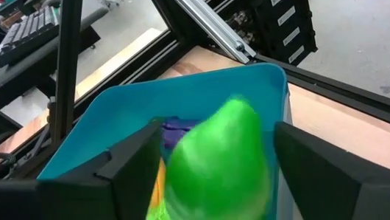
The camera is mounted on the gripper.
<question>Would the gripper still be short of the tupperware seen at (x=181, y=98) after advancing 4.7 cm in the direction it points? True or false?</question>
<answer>True</answer>
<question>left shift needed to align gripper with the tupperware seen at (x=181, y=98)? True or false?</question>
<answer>True</answer>
